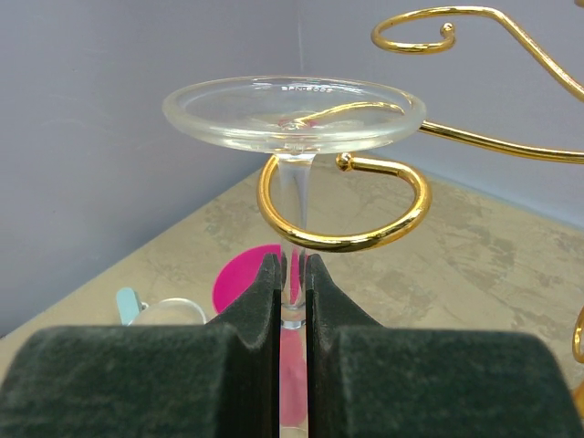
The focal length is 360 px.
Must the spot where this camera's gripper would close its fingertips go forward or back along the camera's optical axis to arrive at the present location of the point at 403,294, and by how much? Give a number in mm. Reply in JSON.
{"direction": "forward", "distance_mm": 298}

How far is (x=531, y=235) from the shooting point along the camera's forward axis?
49.8 centimetres

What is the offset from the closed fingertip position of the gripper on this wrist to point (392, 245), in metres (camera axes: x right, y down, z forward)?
(0.136, 0.016, 0.359)

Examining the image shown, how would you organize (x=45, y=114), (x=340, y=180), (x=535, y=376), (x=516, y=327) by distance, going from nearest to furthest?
1. (x=535, y=376)
2. (x=516, y=327)
3. (x=45, y=114)
4. (x=340, y=180)

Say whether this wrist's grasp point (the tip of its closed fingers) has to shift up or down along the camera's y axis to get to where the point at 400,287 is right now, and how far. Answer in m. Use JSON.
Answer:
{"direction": "down", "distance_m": 0.066}

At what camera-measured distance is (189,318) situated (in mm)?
247

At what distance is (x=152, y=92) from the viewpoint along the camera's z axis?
52.3 cm

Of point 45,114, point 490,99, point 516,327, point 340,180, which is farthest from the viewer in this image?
point 340,180

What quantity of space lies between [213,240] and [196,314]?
0.31 meters

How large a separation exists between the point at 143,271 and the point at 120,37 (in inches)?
12.49

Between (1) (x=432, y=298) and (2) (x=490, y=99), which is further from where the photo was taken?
(2) (x=490, y=99)

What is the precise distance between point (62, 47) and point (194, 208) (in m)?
0.31

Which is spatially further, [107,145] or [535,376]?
[107,145]

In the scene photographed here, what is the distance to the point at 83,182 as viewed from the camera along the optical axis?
501mm

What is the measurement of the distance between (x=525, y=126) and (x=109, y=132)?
58.7 centimetres

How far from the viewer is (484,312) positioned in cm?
41.9

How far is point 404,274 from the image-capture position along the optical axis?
0.47 metres

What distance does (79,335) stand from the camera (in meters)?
0.04

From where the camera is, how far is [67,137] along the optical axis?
46.4cm

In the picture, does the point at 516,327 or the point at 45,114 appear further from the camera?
the point at 45,114

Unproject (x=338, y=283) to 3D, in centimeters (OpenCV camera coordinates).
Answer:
(5.3, 7.8, 46.9)

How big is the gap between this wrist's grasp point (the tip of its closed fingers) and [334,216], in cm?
42.1

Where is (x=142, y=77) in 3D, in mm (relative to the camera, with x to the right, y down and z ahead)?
(-220, -208, 503)

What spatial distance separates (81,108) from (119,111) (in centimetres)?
4.9

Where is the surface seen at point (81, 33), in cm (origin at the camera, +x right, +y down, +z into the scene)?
(-26.3, -23.1, 42.9)

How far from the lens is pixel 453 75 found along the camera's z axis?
531 mm

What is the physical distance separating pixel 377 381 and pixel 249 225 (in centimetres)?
54.1
